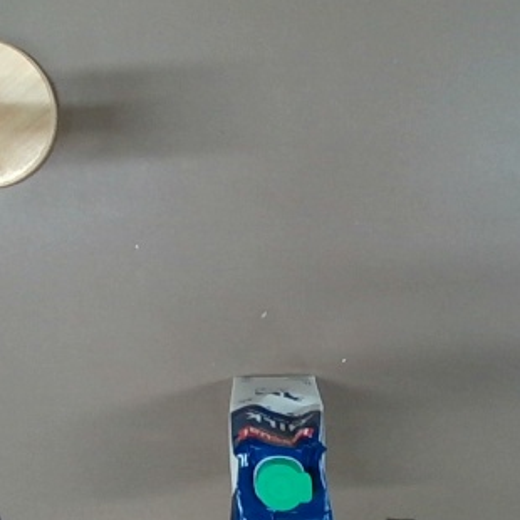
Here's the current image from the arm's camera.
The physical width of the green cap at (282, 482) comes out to 33mm.
